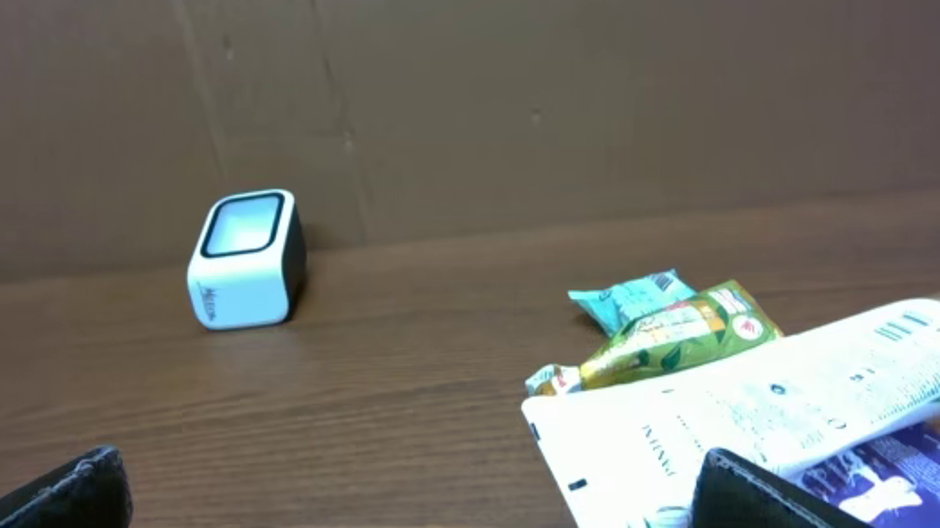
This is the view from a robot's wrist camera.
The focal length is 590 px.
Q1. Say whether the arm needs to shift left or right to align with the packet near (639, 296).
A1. The side of the gripper that the packet near (639, 296) is on is the right.

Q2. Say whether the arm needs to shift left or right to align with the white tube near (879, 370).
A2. The side of the gripper that the white tube is on is the right.

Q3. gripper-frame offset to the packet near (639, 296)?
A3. In gripper coordinates, the offset from the fingertips to the packet near (639, 296) is 16.0 centimeters to the right, 11.9 centimeters down and 29.3 centimeters forward.

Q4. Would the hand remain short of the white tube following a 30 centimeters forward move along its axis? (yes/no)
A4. no

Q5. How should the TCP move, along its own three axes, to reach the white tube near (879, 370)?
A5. Using the gripper's own axes, the move from the fingertips to the white tube near (879, 370) is 19.0 centimeters to the right, 6.5 centimeters down and 12.6 centimeters forward.

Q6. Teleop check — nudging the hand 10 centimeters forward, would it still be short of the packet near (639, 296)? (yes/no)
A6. yes

